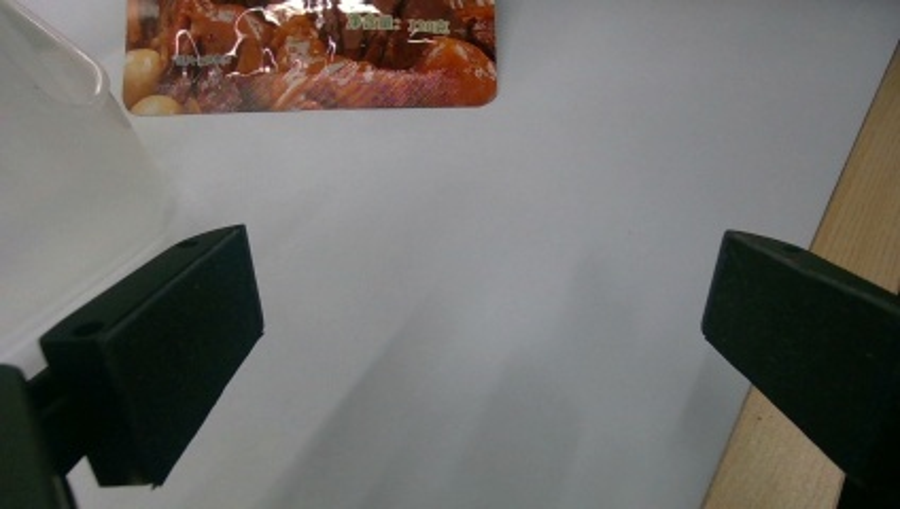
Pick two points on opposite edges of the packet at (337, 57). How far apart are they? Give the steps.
True size: about 16.5 cm
Edge pixels: (126, 57), (495, 57)
Apparent size = 495 - 126 = 369 px
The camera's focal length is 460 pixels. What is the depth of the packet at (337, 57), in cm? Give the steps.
Distance from the camera = focal length * true size / apparent size = 460 * 16.5 / 369 = 20.6 cm
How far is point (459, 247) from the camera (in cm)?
15.6
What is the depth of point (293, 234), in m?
0.161
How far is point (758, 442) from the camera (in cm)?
11.9
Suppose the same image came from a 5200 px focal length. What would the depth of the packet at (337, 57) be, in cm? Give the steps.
Distance from the camera = focal length * true size / apparent size = 5200 * 16.5 / 369 = 232.5 cm
